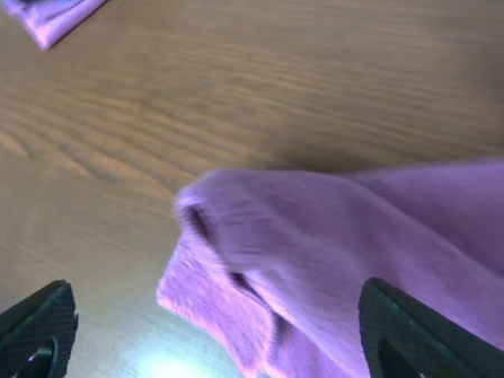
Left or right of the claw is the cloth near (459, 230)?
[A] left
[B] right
B
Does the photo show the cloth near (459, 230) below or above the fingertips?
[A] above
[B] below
A
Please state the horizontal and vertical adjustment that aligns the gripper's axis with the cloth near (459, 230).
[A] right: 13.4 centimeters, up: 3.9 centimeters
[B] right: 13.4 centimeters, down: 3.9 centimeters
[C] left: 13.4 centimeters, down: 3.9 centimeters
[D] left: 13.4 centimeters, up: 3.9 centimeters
B
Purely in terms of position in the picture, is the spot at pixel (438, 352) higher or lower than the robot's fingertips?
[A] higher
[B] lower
B
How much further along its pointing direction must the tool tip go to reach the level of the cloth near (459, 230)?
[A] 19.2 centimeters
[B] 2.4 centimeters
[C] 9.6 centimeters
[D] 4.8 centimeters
C
